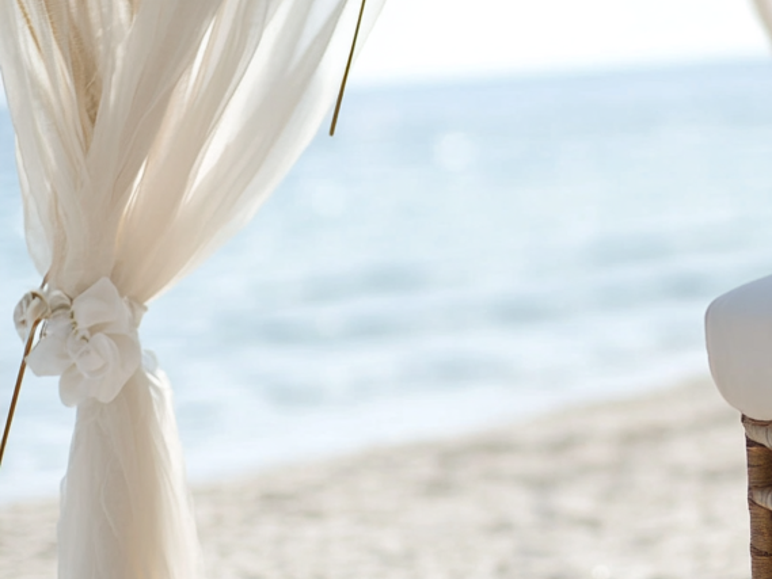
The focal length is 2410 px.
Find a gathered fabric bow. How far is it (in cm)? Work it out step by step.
Pixel: (83, 339)
Opposite edges: (21, 301), (133, 372)
Apparent span = √((133 - 21)² + (372 - 301)²) = 133 px
Physical span ≈ 14.3 cm
Distance from the camera = focal length × physical span / apparent span = 2410 × 14.3 / 133 = 259.1 cm
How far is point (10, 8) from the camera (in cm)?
254.3
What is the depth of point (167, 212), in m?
2.606
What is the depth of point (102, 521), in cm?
261.9
